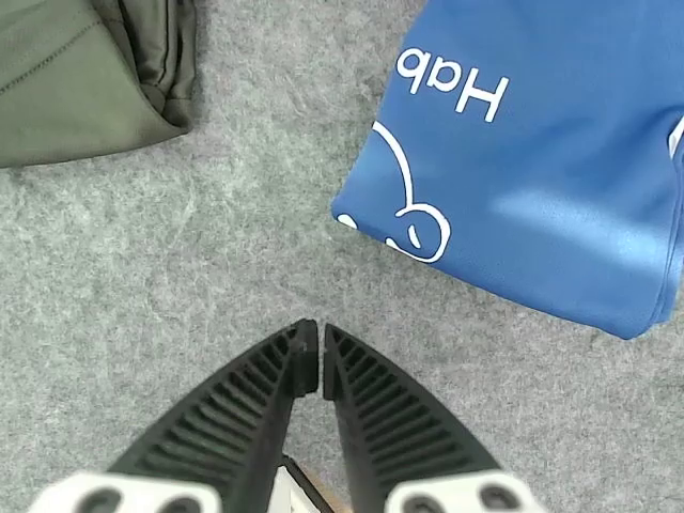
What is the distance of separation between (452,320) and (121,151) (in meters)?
0.20

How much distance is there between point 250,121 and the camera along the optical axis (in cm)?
25.1

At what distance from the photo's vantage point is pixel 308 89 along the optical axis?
0.25 m

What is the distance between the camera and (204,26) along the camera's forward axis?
24.5 cm

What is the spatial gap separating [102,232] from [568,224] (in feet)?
0.73

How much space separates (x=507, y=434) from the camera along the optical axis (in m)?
0.28

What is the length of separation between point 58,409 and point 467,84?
0.26 metres

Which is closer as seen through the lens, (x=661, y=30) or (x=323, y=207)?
(x=661, y=30)

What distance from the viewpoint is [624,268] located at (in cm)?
20.5

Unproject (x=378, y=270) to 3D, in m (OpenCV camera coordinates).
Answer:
(0.015, 0.008, 0.265)

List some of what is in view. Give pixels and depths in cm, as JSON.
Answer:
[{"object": "folded blue shirt", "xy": [546, 183], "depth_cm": 20.7}]

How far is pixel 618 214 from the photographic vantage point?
203mm

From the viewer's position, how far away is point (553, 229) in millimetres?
207

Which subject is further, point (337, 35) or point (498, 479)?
point (337, 35)

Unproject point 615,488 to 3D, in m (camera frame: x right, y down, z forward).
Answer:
(0.159, 0.141, 0.292)

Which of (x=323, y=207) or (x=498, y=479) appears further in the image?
(x=323, y=207)

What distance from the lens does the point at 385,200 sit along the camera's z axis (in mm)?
218

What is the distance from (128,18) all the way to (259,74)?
0.07 meters
